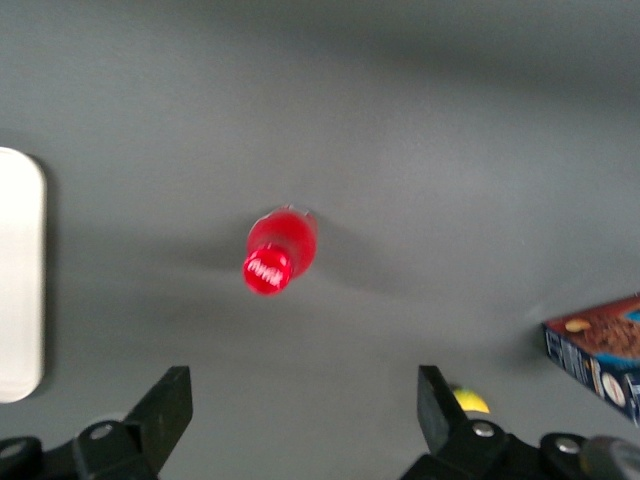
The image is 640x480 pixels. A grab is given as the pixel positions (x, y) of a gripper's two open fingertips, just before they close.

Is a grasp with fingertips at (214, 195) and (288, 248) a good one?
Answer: No

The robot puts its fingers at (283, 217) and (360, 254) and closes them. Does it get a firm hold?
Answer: No

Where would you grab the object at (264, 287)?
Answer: [[238, 232], [316, 268]]

